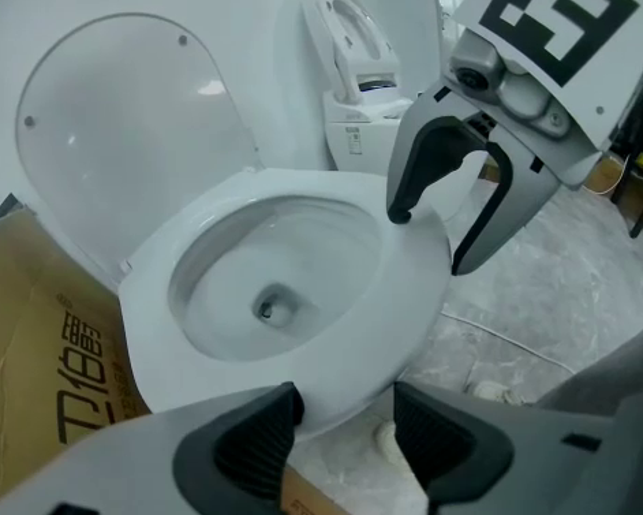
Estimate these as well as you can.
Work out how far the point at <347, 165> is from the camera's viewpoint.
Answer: ~84.6 centimeters.
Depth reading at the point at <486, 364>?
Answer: ~41.3 centimeters.
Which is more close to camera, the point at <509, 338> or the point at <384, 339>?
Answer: The point at <384, 339>.
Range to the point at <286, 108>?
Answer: ~71.9 centimeters.
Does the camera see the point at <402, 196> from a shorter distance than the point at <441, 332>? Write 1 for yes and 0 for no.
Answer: 1
